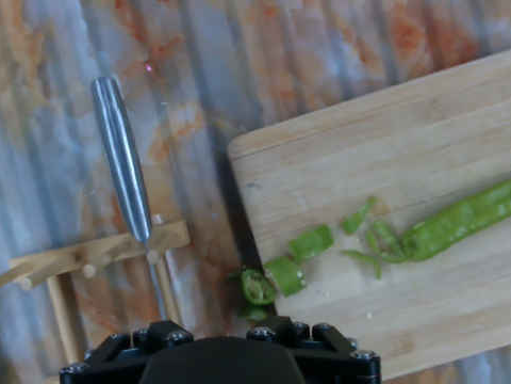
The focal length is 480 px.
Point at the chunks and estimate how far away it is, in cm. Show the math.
Position in the image: (284, 271)
Edge pixels: (276, 258), (294, 294)
Size in pixels = sqrt((294 - 276)**2 + (294 - 258)**2) = 40 px
Real size ~ 3.2 cm
Distance = focal length * real size / size in pixels = 480 * 3.2 / 40 = 38.4 cm
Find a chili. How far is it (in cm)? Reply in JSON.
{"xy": [476, 213], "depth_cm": 37.6}
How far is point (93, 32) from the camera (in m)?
0.424
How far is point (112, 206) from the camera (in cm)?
43.1
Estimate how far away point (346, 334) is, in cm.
41.1
